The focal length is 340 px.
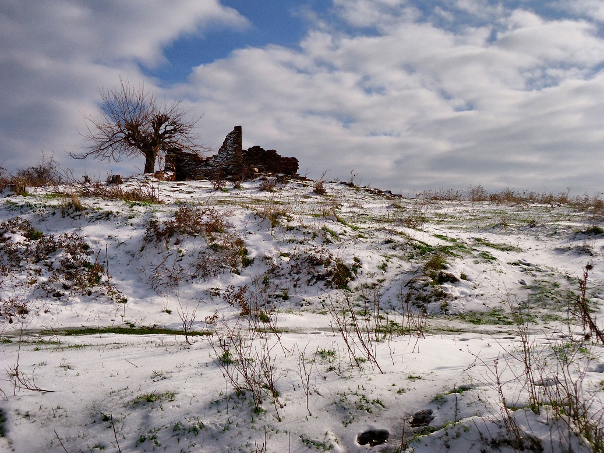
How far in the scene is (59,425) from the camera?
2709 millimetres

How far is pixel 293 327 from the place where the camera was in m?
5.33

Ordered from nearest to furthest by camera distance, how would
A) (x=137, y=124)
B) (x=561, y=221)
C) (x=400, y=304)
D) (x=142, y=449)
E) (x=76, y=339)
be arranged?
1. (x=142, y=449)
2. (x=76, y=339)
3. (x=400, y=304)
4. (x=561, y=221)
5. (x=137, y=124)

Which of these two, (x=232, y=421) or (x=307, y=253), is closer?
(x=232, y=421)

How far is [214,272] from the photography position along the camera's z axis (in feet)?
23.0

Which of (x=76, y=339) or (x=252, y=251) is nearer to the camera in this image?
(x=76, y=339)

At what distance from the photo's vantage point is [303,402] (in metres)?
2.83

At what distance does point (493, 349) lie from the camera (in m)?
3.88

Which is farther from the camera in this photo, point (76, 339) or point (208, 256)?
point (208, 256)

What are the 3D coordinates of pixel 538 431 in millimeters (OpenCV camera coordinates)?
(1408, 1219, 2014)

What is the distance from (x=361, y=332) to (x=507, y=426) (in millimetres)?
2706

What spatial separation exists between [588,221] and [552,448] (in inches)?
445

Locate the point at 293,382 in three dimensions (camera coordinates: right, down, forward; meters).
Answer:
(-0.08, 1.44, 3.13)

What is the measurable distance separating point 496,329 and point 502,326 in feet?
0.81

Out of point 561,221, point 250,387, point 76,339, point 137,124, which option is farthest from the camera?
point 137,124

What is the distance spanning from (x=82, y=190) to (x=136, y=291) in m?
4.93

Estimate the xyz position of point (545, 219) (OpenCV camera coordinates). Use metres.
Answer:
(7.99, -0.24, 11.10)

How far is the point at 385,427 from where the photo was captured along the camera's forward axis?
2561 mm

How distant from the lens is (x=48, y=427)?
2.69m

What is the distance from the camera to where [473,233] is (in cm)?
973

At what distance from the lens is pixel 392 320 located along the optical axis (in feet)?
18.1

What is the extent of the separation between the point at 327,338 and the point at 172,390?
2090 millimetres

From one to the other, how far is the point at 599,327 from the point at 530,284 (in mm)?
1877
